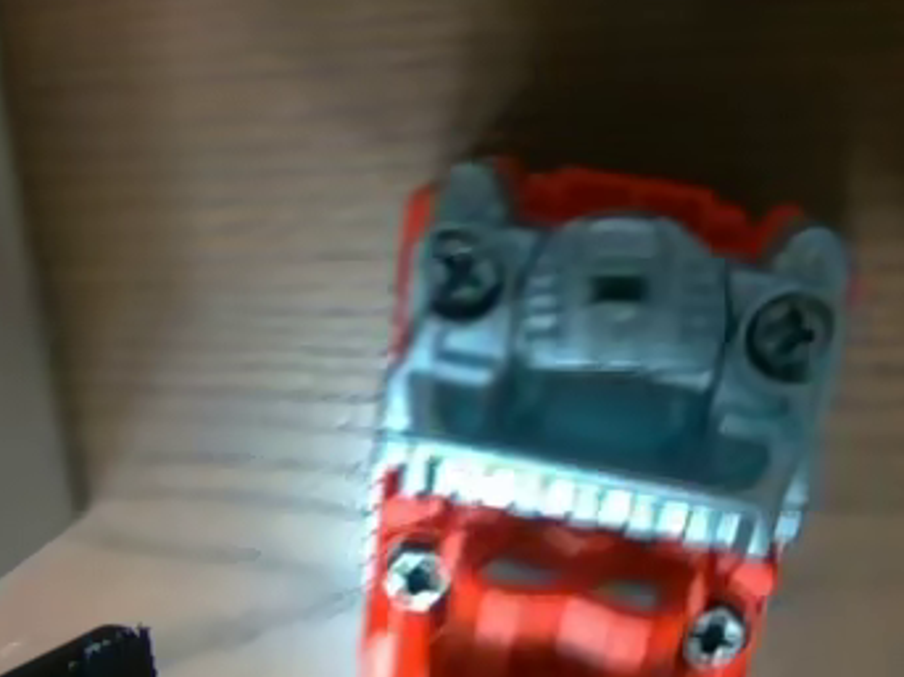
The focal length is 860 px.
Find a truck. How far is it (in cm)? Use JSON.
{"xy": [596, 501], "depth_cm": 10.3}
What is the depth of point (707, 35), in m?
0.144
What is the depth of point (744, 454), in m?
0.104
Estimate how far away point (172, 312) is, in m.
0.169
